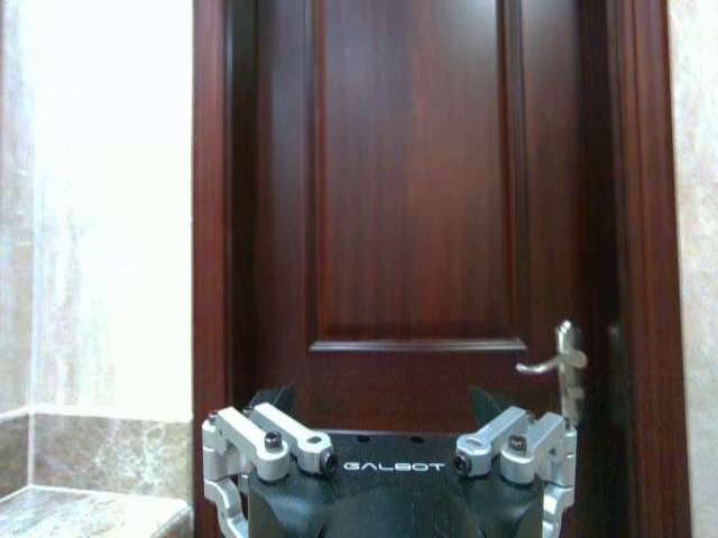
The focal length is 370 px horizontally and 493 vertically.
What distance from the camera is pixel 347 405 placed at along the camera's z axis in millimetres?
737

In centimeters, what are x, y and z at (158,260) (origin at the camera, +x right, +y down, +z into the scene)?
(-41.7, -2.3, 73.7)

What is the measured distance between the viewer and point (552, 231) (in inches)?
26.62

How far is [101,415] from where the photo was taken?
731 millimetres

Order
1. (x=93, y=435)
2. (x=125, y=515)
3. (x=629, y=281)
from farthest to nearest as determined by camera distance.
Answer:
(x=93, y=435)
(x=125, y=515)
(x=629, y=281)

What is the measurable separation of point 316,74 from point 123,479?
729mm

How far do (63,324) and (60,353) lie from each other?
0.153ft

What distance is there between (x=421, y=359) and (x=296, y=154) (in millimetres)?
412

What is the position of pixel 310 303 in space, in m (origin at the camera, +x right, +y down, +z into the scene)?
(-0.111, 0.043, 0.758)

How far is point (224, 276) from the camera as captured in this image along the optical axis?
0.689 m

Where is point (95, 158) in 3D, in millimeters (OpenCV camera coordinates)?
(-572, -188, 772)

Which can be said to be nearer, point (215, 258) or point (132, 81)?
point (215, 258)

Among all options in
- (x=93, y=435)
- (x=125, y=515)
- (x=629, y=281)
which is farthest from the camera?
(x=93, y=435)

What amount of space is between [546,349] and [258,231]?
602 millimetres

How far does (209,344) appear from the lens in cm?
68.7

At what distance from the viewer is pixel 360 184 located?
74.8 centimetres

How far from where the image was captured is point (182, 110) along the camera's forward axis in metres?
0.744

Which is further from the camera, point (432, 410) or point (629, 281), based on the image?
point (432, 410)

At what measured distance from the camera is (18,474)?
2.307ft

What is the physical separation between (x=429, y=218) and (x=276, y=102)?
1.244 ft

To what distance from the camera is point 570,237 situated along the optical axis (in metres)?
0.670

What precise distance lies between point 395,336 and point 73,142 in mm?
759

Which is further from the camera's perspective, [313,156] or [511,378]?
[313,156]
